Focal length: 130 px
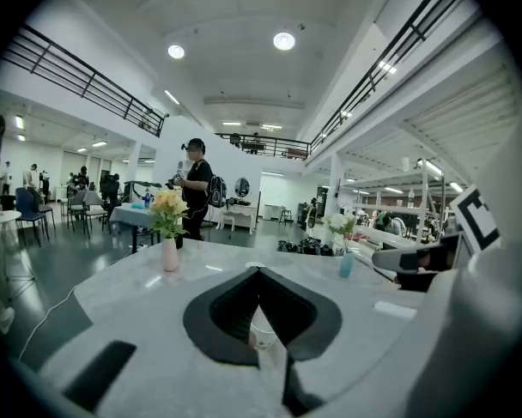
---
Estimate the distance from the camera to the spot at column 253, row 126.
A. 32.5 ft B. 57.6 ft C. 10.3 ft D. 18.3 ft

D

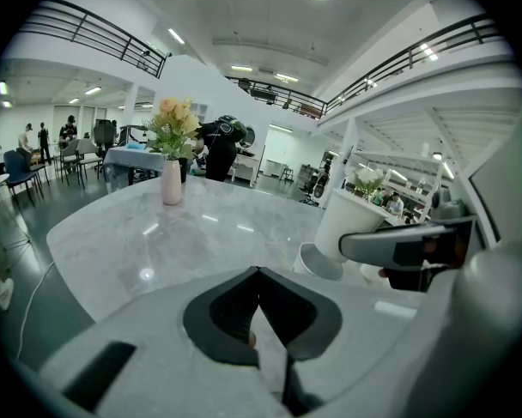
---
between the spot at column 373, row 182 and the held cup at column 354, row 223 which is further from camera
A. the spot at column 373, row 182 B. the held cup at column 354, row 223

A

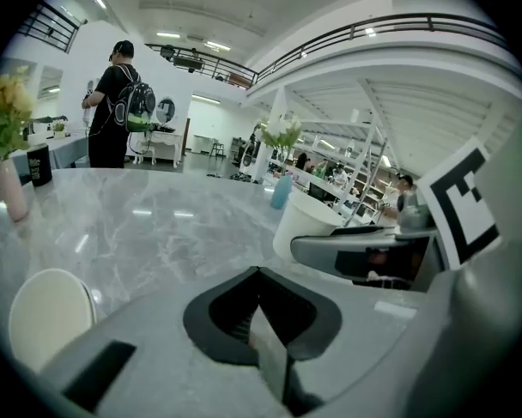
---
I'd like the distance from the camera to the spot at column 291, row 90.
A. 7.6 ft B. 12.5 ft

A

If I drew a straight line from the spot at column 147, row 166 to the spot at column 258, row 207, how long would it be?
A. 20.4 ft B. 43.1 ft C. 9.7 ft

C

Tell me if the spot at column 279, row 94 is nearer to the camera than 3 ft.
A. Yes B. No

B

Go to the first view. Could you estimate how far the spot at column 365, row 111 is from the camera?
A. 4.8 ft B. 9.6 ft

A

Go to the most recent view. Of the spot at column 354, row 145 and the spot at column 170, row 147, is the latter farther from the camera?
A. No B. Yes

B

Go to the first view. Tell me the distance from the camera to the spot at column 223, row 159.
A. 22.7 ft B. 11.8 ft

B

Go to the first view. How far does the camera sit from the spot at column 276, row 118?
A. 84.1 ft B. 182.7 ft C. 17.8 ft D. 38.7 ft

C

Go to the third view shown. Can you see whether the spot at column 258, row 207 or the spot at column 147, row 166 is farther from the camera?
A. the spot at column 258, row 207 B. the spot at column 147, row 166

B

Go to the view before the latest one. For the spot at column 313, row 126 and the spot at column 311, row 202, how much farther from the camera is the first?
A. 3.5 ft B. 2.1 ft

A

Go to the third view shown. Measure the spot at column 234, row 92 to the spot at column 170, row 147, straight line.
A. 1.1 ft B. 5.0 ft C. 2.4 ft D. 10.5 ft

D

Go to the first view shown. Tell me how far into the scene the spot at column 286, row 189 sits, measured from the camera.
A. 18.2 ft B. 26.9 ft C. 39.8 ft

A

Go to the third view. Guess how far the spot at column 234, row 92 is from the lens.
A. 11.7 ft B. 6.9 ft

A

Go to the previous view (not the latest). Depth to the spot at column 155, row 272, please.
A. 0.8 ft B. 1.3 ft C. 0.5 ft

C

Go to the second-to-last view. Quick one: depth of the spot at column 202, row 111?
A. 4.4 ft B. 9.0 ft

B

